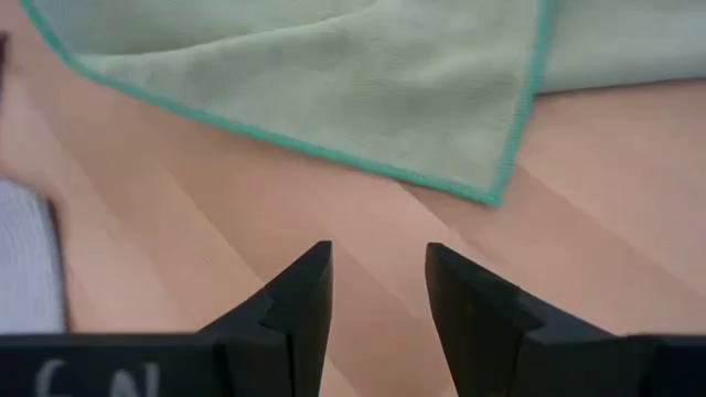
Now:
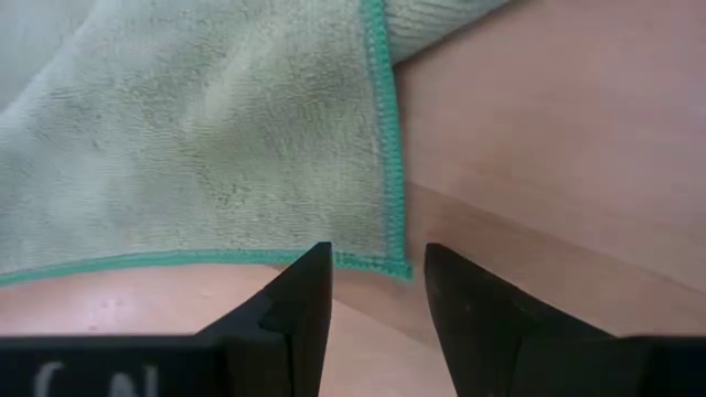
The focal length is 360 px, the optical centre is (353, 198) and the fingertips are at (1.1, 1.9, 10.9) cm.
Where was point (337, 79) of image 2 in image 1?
[502, 86]
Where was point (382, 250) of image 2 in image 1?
[484, 188]
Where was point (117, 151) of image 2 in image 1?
[344, 76]
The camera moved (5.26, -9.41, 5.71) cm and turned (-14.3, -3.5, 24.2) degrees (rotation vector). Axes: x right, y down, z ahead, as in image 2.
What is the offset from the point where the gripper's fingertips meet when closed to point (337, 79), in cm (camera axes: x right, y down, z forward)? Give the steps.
Same point in image 1: (502, 86)
Lens distortion: small
Without the rotation = (502, 86) rotated by (14.3, 3.5, -24.2) degrees = (461, -94)
Shift in y = -94 - 79 = -173 px
Pixels from centre = -94 - 198 = -292 px
Depth = (focal length * move down - pixels from centre * move ahead) / shift = (360 * (-9.41) - (-292) * 5.71) / (-173) = (-3387.6 - (-1667.32)) / (-173) = -1720.28 / (-173) = 9.9 cm
Right of the camera = (x - centre x) * depth / focal length = (337 - 353) * 9.9 / 360 = -0.4 cm
Down from the camera = (y - centre y) * depth / focal length = (79 - 198) * 9.9 / 360 = -3.3 cm
Offset = (right, down, depth) - fingertips = (-0.4, -3.3, 9.9) - (1.1, 1.9, 10.9) = (-1.5, -5.2, -1.0) cm
Is that point where the fingertips would close? no
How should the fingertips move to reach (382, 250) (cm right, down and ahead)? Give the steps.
Same point in image 1: (484, 188)
Lens distortion: small
Without the rotation = (484, 188) rotated by (14.3, 3.5, -24.2) degrees = (481, 33)
Shift in y = 33 - 250 = -217 px
Pixels from centre = 33 - 198 = -165 px
Depth = (focal length * move down - pixels from centre * move ahead) / shift = (360 * (-9.41) - (-165) * 5.71) / (-217) = (-3387.6 - (-942.15)) / (-217) = -2445.45 / (-217) = 11.3 cm
Right of the camera = (x - centre x) * depth / focal length = (382 - 353) * 11.3 / 360 = 0.9 cm
Down from the camera = (y - centre y) * depth / focal length = (250 - 198) * 11.3 / 360 = 1.6 cm
Offset = (right, down, depth) - fingertips = (0.9, 1.6, 11.3) - (1.1, 1.9, 10.9) = (-0.2, -0.3, 0.4) cm
Is that point where the fingertips would close? yes
